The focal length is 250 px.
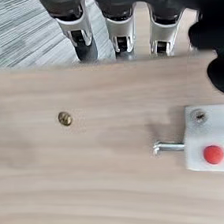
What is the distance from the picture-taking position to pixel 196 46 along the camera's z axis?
6.7 cm

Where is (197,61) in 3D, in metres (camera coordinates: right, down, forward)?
(0.036, -0.021, 0.102)

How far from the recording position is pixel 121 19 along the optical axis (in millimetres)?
143

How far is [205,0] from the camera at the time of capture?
0.185ft

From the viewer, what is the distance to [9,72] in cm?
14.5

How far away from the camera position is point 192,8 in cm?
6.4

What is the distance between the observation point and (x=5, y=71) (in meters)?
0.146

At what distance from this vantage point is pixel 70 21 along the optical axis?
149 mm

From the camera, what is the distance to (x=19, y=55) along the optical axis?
1168 millimetres

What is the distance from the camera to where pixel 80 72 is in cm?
12.9
